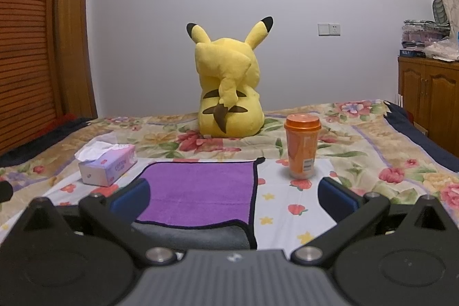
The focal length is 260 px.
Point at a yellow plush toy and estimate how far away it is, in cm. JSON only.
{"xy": [227, 67], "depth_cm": 82.1}
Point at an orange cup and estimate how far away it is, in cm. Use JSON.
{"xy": [303, 128], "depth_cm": 51.4}
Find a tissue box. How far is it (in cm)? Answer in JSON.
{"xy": [103, 171], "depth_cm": 53.2}
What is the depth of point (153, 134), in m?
1.01
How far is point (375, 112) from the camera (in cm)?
97.9
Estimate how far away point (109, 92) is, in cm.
200.7
